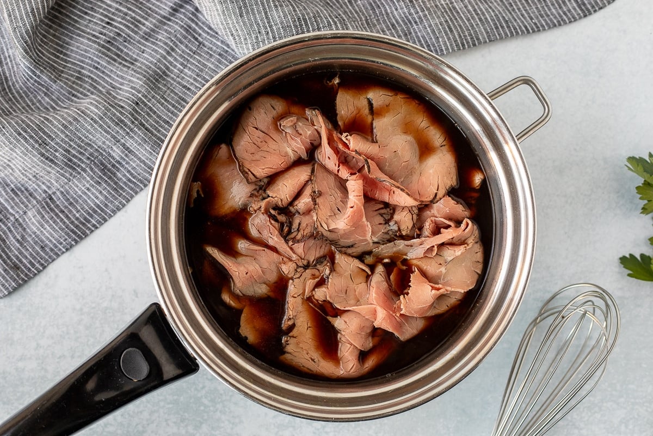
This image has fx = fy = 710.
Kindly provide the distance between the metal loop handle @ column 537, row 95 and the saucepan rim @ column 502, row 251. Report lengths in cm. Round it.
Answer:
Approx. 10cm.
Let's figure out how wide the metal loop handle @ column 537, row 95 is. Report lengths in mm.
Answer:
Approx. 34mm.
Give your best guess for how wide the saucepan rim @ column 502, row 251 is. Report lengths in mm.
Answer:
Approx. 240mm.
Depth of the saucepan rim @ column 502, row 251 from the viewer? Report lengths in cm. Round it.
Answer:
Approx. 46cm.
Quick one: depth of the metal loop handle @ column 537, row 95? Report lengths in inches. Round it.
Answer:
Approx. 17in.
